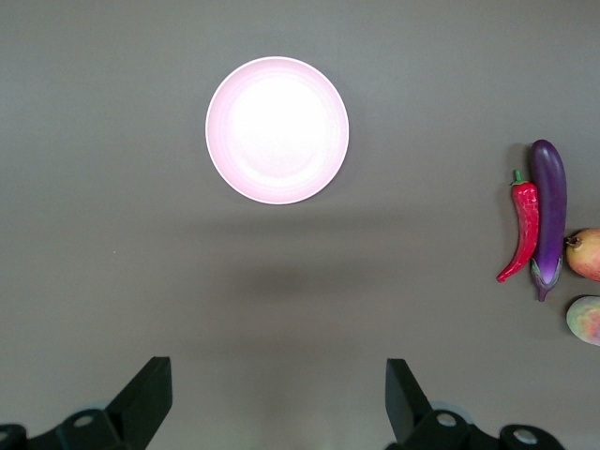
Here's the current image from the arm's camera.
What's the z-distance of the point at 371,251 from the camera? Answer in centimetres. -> 56.0 cm
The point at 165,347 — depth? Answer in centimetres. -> 59.4 cm
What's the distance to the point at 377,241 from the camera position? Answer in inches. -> 21.9 in
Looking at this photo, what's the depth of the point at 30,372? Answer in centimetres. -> 60.4 cm
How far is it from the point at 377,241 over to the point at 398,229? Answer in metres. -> 0.037 m
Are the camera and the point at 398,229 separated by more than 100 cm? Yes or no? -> No
